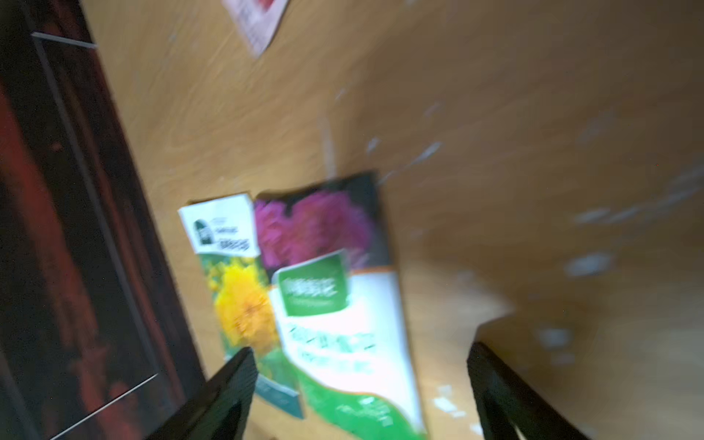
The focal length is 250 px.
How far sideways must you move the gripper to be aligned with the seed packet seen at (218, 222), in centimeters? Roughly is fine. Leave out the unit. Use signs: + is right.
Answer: -12
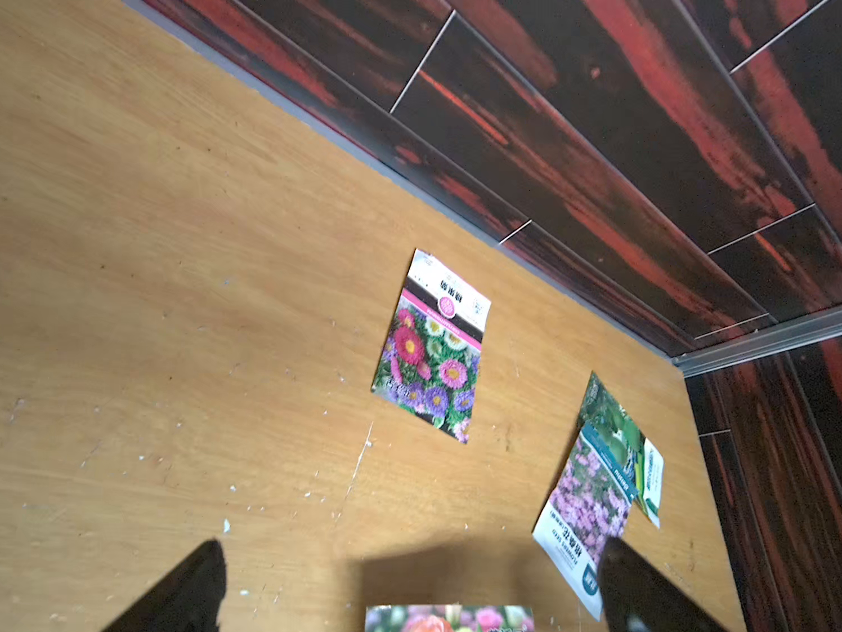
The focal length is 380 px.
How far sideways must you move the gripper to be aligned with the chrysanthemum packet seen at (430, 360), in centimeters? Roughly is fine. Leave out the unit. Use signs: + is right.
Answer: +3
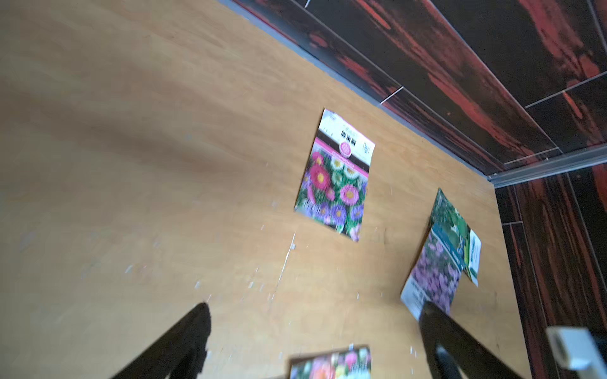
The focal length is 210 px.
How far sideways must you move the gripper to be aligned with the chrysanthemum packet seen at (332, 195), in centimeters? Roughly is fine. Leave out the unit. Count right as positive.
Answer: +3
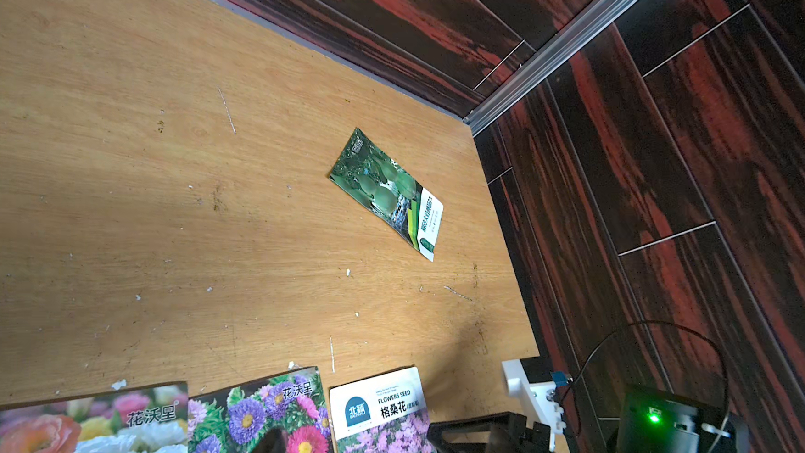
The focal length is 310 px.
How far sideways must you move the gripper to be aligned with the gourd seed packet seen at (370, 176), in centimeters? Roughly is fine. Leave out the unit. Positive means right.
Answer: -1
